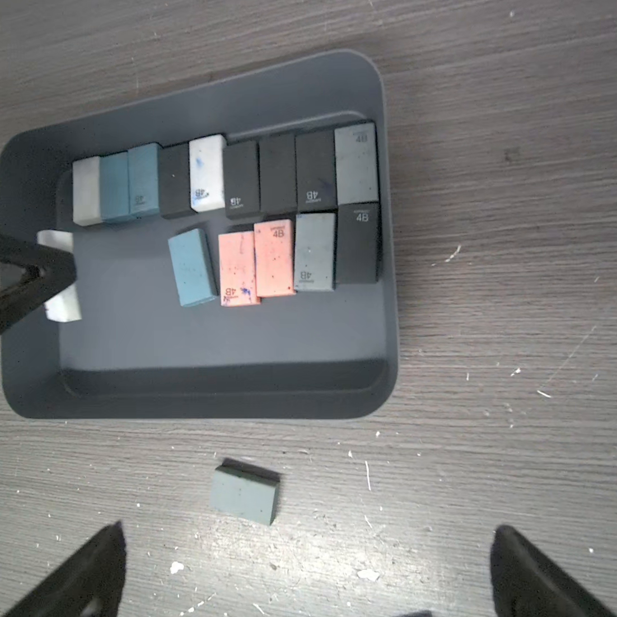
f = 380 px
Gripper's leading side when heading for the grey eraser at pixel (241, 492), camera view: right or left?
left
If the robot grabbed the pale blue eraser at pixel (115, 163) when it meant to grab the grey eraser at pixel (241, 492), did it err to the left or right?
left
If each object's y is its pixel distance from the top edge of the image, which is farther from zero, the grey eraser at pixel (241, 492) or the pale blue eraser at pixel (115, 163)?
the grey eraser
